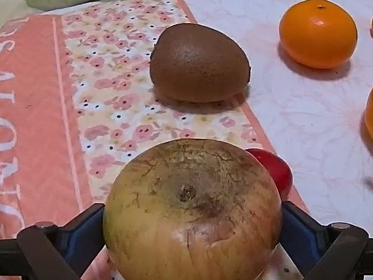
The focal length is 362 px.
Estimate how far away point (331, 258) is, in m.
0.08
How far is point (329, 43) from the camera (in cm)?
22.9
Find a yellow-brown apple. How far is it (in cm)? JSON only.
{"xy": [191, 220], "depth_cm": 11.4}
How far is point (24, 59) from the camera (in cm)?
24.6
